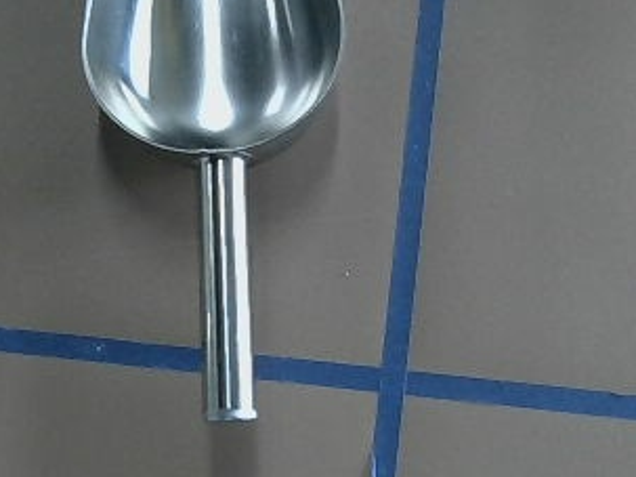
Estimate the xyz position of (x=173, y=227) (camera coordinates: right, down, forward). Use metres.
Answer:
(-0.059, -0.004, 0.394)

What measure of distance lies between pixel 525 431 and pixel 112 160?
0.653 ft

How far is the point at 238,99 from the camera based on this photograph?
1.225 ft

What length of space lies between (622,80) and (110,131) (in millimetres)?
209

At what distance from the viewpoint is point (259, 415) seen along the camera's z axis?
0.39 metres

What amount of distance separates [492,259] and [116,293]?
152 mm

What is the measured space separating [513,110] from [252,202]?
0.11 m

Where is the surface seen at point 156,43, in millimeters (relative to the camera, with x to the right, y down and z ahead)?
(-63, -75, 377)

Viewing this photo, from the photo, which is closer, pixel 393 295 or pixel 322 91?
pixel 322 91

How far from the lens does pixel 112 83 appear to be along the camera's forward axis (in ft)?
1.20

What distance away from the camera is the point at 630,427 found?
383 millimetres

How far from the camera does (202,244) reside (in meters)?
0.35

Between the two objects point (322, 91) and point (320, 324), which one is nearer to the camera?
point (322, 91)

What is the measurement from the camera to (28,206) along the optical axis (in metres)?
0.40

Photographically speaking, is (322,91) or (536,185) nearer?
(322,91)

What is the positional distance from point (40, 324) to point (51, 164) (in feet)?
0.21

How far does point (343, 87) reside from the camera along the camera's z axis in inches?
15.77

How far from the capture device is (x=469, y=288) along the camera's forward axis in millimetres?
390

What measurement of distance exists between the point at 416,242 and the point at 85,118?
14.5 cm

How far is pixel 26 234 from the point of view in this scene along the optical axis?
1.293 ft

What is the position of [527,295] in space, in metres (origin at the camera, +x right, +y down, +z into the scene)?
(0.084, 0.023, 0.389)
